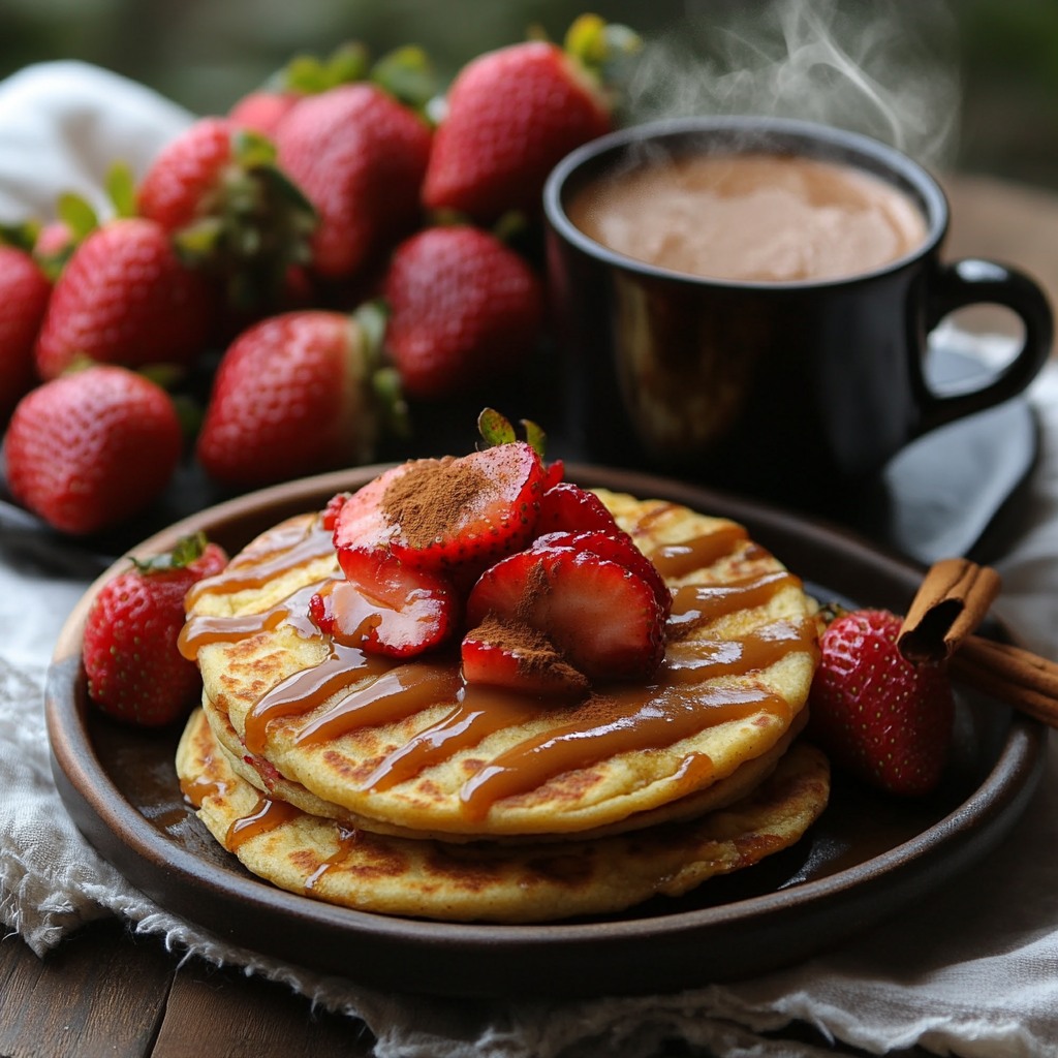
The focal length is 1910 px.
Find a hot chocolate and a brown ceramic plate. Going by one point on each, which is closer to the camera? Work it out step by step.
Hot chocolate: at (751, 216), depth ≈ 50.0 cm
Brown ceramic plate: at (595, 948), depth ≈ 33.8 cm
Depths: 33.8 < 50.0
Answer: brown ceramic plate
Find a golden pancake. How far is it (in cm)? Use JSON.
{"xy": [489, 864], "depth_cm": 36.0}
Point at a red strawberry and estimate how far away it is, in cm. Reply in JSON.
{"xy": [446, 511], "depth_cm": 38.1}
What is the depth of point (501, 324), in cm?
53.1
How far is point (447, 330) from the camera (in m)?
0.526
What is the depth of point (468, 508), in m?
0.380
